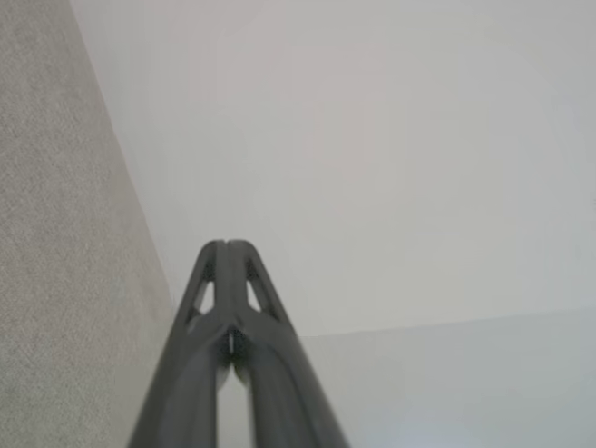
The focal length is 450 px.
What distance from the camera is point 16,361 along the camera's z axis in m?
0.209

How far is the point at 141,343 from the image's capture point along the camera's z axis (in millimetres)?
385

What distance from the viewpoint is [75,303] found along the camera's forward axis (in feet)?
0.896

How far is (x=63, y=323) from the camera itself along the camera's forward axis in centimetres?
25.5

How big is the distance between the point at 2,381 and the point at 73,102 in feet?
0.660

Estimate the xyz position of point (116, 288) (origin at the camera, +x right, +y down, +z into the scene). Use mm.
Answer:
(-145, 52, 344)

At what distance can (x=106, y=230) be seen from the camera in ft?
1.113

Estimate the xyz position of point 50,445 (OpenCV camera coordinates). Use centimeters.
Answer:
(-13.4, 12.1, 23.3)

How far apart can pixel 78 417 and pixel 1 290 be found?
0.108 metres

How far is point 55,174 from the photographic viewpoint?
10.35 inches

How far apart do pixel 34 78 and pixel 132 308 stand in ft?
0.686

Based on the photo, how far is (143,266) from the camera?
0.429m

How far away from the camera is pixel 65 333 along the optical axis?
0.839ft

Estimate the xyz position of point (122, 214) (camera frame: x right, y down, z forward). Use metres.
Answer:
(-0.159, -0.008, 0.386)

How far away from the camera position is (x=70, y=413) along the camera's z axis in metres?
0.254
